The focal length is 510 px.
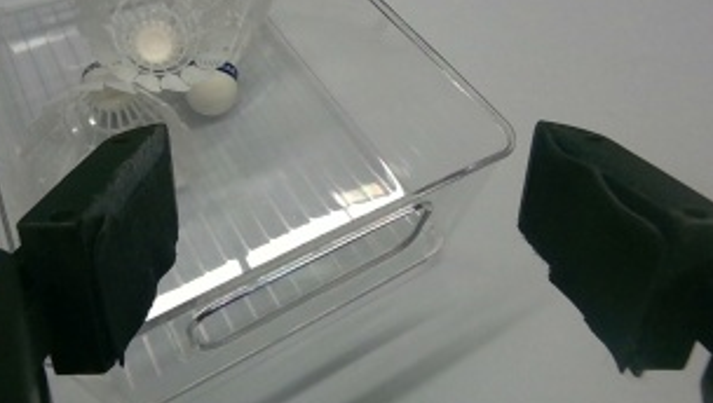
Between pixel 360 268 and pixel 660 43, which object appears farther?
pixel 660 43

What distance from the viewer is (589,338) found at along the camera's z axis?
0.225 meters

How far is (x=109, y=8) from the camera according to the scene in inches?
8.33

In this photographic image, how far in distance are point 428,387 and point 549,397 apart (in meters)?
0.048

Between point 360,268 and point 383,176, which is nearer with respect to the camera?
point 360,268

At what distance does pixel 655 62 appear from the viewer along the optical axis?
342 millimetres

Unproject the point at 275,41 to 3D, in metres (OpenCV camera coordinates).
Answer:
(-0.049, -0.097, 0.299)

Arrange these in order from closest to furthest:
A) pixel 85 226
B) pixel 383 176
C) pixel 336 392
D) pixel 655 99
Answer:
pixel 85 226 < pixel 336 392 < pixel 383 176 < pixel 655 99

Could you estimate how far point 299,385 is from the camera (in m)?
0.196

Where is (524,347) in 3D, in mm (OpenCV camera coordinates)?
(68, 60, 218)

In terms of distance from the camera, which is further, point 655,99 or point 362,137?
point 655,99

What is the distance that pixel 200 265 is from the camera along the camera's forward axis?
0.213 meters

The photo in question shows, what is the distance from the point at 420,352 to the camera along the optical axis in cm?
21.0

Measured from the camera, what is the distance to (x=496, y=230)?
0.813ft

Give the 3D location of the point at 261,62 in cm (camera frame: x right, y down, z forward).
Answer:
(-5.5, -8.1, 28.7)

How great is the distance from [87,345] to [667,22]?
0.423m

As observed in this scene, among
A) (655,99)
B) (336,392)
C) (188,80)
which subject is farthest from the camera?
(655,99)

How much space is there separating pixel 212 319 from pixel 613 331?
0.155 metres

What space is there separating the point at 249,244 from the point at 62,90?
0.454ft

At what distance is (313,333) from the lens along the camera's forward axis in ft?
0.679

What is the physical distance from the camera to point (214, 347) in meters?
0.197

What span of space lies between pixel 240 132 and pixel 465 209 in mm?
118

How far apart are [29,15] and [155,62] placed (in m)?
0.122
